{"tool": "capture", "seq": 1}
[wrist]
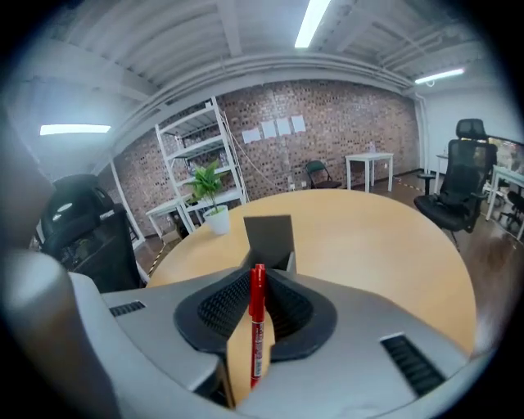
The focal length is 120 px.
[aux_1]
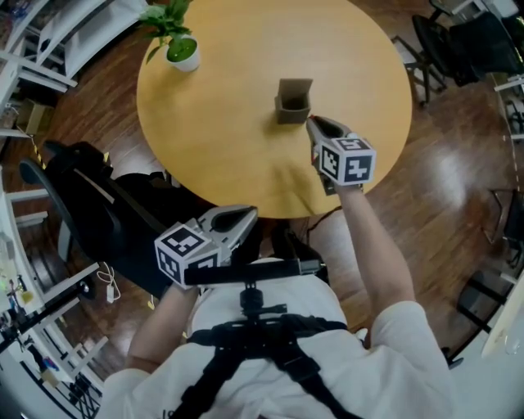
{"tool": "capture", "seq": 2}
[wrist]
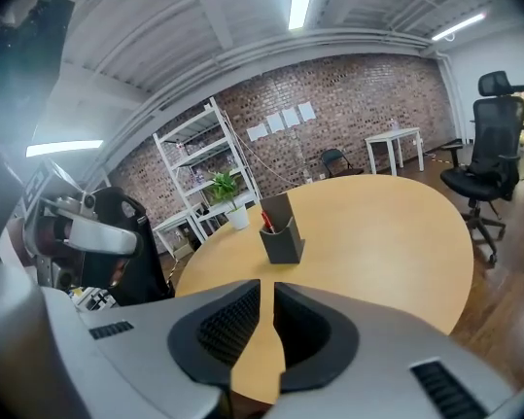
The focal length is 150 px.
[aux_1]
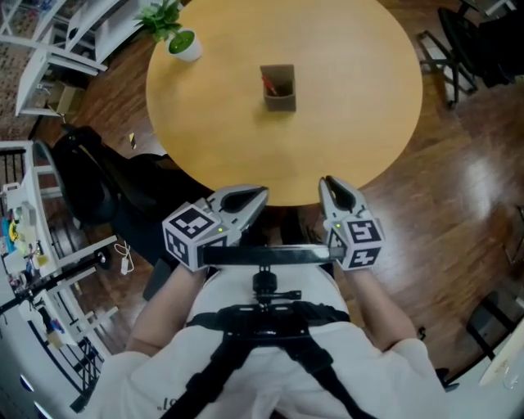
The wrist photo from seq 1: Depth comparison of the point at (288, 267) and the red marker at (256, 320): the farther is the point at (288, 267).
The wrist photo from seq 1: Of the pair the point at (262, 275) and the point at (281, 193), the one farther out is the point at (281, 193).
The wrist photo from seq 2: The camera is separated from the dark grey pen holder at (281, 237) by 13 inches.
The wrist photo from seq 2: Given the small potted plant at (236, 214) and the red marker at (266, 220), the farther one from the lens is the small potted plant.
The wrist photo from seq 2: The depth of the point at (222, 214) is 103 inches.
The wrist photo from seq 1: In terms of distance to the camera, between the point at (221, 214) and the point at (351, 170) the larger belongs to the point at (351, 170).
